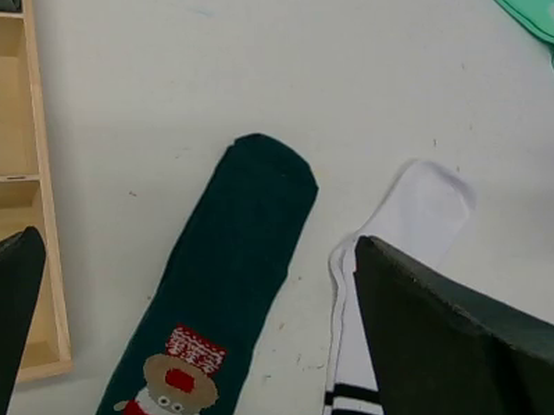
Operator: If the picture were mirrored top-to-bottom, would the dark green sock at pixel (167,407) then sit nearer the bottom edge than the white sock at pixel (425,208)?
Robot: no
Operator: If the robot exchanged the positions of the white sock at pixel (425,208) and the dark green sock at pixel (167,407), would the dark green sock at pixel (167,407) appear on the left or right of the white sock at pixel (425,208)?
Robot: right
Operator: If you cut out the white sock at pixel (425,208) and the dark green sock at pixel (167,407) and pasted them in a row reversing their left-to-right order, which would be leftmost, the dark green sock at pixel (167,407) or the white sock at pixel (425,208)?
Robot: the white sock
